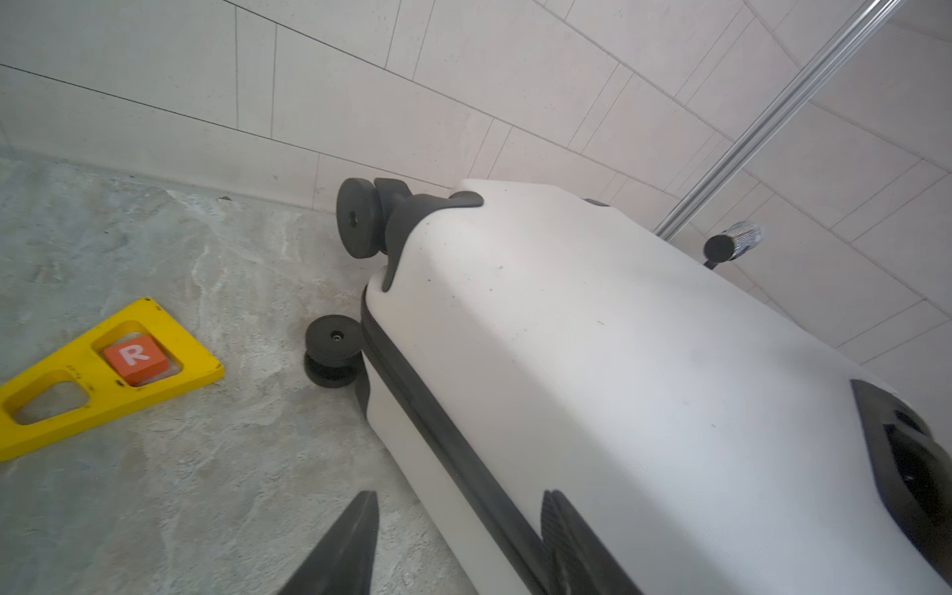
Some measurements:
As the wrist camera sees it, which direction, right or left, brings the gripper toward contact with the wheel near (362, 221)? left
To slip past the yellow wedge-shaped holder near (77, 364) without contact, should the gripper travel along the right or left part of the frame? right
